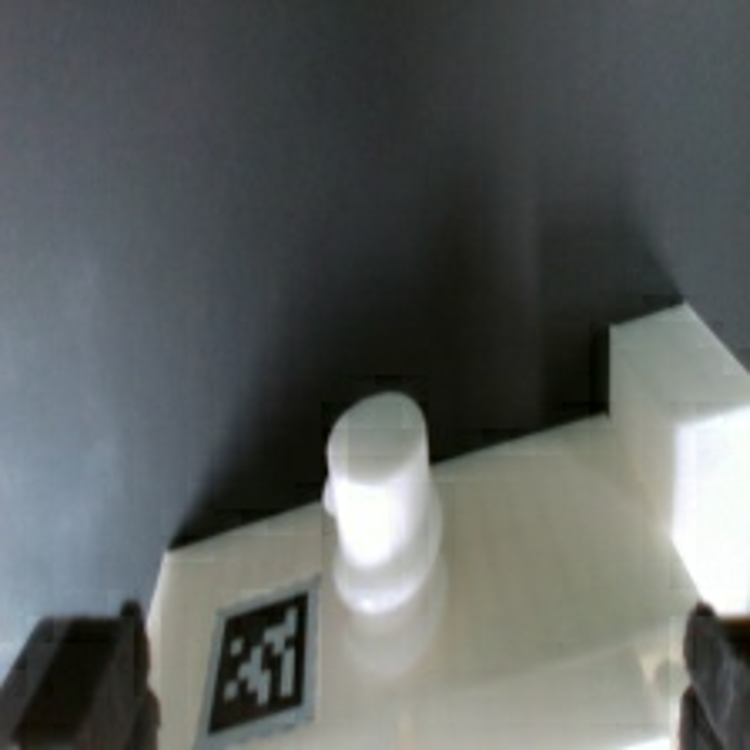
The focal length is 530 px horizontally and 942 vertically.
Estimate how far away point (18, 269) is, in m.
0.122
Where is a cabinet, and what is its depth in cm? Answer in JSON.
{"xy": [537, 503], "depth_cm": 12.7}
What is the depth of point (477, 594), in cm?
11.5
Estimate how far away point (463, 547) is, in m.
0.123
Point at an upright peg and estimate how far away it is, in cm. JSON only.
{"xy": [380, 503], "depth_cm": 9.8}
